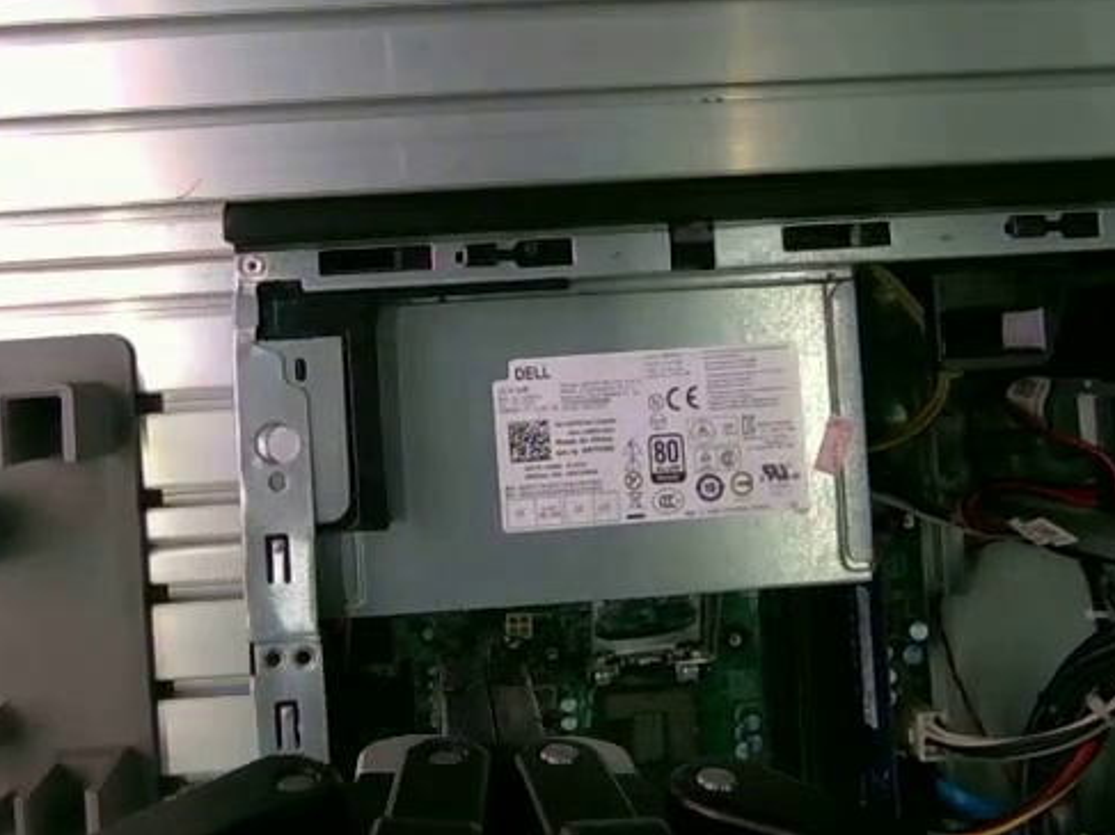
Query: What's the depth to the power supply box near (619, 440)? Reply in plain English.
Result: Along the camera's viewing axis, the power supply box near (619, 440) is 8.9 in out.
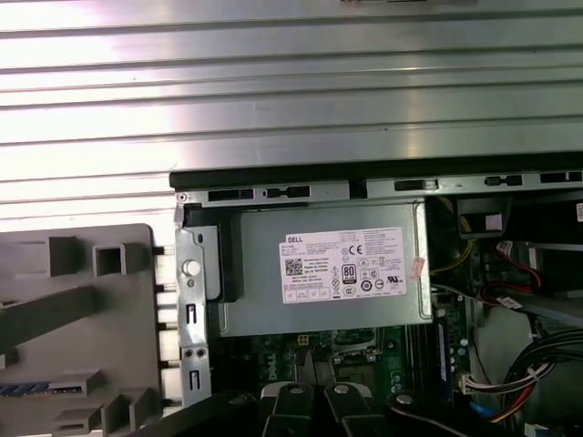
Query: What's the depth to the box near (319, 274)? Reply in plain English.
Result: Along the camera's viewing axis, the box near (319, 274) is 8.8 in out.
